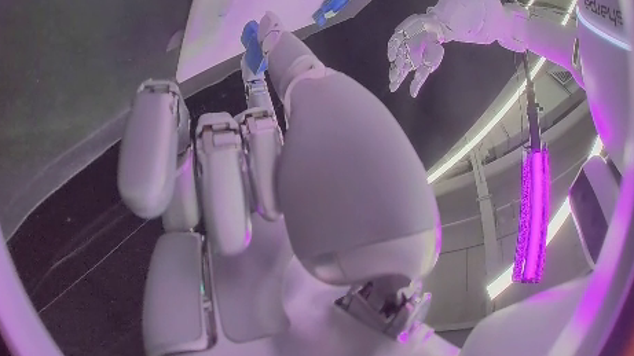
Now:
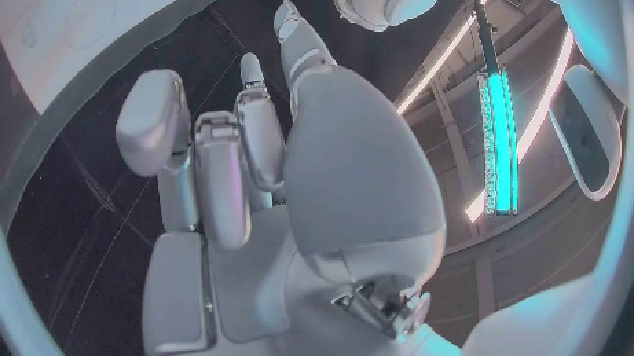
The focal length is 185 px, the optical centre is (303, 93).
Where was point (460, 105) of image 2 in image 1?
[496, 181]
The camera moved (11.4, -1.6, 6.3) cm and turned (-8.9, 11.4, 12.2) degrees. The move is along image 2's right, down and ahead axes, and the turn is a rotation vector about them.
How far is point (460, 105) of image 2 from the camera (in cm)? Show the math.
In image 1: (496, 181)
Lens distortion: too large to triangulate
Depth by eye ≈ 224.3 cm
